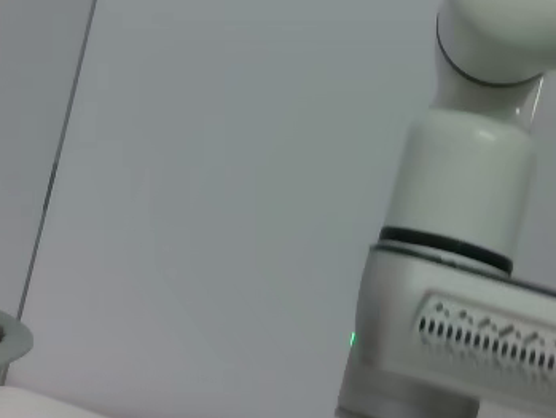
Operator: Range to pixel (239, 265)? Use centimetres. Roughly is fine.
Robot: That's 84 centimetres.
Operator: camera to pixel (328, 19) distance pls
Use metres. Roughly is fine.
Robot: About 0.81 metres.
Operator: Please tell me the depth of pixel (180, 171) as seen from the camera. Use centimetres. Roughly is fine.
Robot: Its depth is about 84 centimetres.
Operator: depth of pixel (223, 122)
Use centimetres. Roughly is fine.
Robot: 83 centimetres.
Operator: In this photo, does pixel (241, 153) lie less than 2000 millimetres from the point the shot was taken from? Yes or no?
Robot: yes
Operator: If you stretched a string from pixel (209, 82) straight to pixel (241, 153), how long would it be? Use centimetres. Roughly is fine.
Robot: Close to 7 centimetres.
